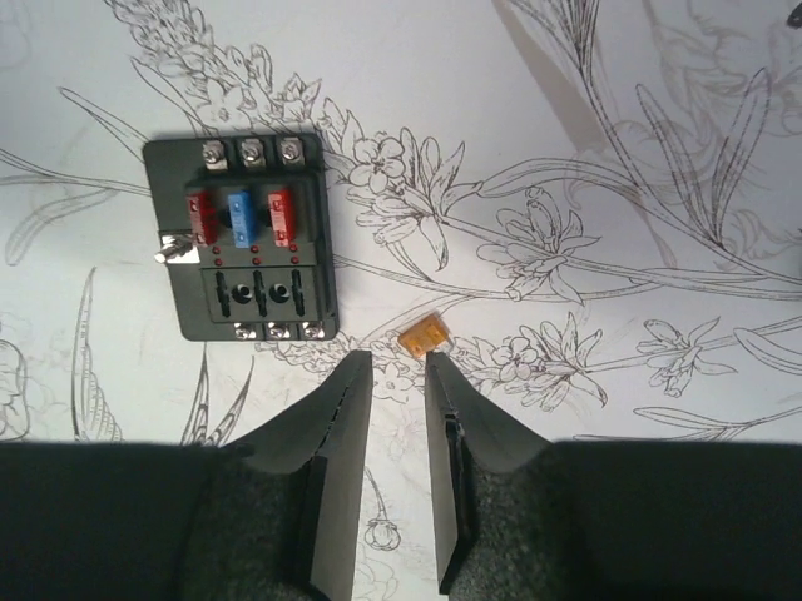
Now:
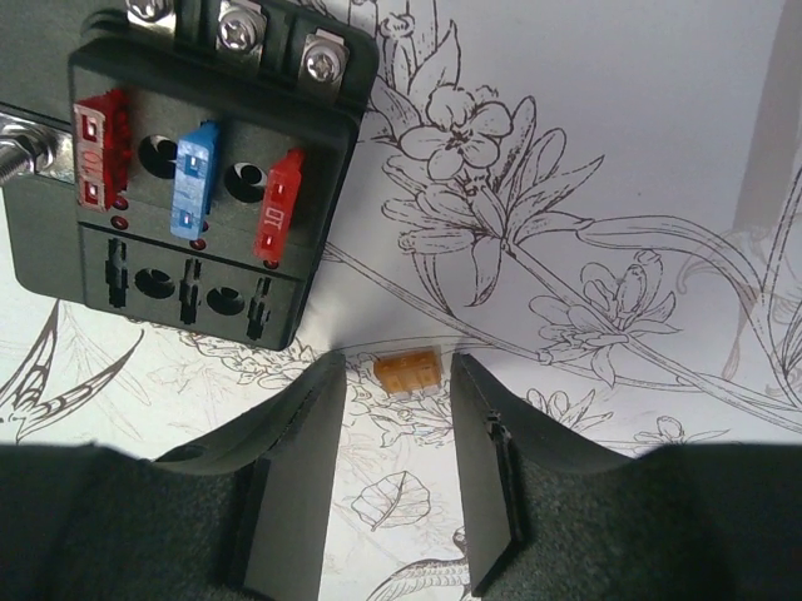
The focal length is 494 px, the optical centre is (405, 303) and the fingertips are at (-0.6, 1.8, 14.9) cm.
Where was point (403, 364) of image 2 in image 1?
[416, 330]
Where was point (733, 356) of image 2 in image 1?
[661, 245]
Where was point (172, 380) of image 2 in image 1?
[278, 392]
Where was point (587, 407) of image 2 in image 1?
[575, 330]
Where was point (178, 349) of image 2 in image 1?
[275, 365]
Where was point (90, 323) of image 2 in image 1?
[223, 359]
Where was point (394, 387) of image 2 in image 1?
[418, 351]
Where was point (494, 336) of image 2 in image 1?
[468, 288]
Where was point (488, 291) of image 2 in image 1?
[445, 254]
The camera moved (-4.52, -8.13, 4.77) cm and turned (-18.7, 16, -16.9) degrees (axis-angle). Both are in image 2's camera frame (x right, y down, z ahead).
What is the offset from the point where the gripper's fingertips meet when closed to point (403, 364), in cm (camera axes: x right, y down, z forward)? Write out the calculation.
Same point in image 1: (416, 330)
Lens distortion: small
Without the rotation = (416, 330) rotated by (18.7, -16, 16.9) degrees = (290, 145)
Parallax in y = 145 - 364 = -219 px
Pixels from centre = 145 - 303 = -158 px
Depth = (focal length × move down - pixels from centre × move ahead) / parallax = (494 × (-8.13) - (-158) × 4.77) / (-219) = (-4016.22 - (-753.66)) / (-219) = -3262.56 / (-219) = 14.9 cm
Right of the camera = (x - centre x) × depth / focal length = (403 - 405) × 14.9 / 494 = -0.1 cm
Down from the camera = (y - centre y) × depth / focal length = (364 - 303) × 14.9 / 494 = 1.8 cm
Offset = (right, down, depth) - fingertips = (-0.1, 1.8, 14.9) - (-0.6, 1.8, 14.9) = (0.5, 0.0, 0.0) cm
If I closed now, would that point be between the fingertips? yes
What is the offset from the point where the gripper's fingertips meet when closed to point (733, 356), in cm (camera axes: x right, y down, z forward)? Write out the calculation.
Same point in image 1: (661, 245)
Lens distortion: small
Without the rotation = (661, 245) rotated by (18.7, -16, 16.9) degrees = (545, 144)
Parallax in y = 144 - 356 = -212 px
Pixels from centre = 144 - 303 = -159 px
Depth = (focal length × move down - pixels from centre × move ahead) / parallax = (494 × (-8.13) - (-159) × 4.77) / (-212) = (-4016.22 - (-758.43)) / (-212) = -3257.79 / (-212) = 15.4 cm
Right of the camera ≈ 10.4 cm
Down from the camera ≈ 1.7 cm
Offset = (right, down, depth) - fingertips = (10.4, 1.7, 15.4) - (-0.6, 1.8, 14.9) = (11.0, -0.1, 0.5) cm
If I closed now, would that point be between the fingertips? no
